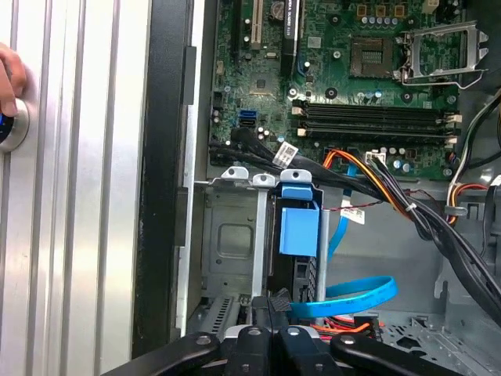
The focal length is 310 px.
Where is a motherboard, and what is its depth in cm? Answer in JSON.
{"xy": [308, 70], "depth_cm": 31.3}
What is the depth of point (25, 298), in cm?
34.9
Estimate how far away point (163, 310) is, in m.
0.162
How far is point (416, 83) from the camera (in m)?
0.306
